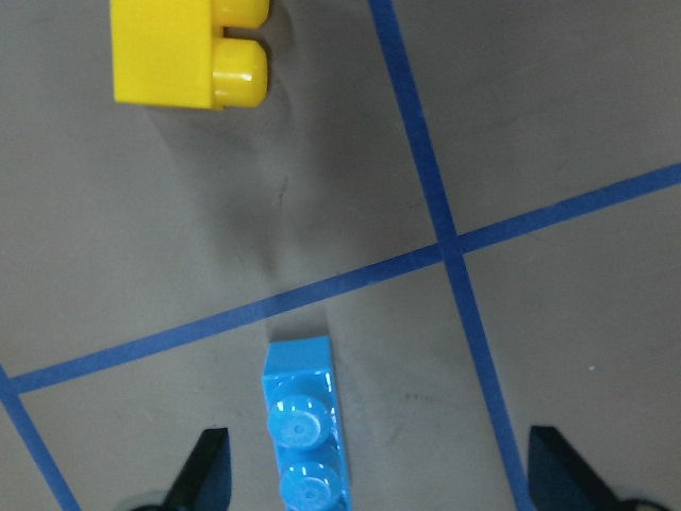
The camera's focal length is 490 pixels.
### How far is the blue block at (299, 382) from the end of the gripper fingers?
62 mm

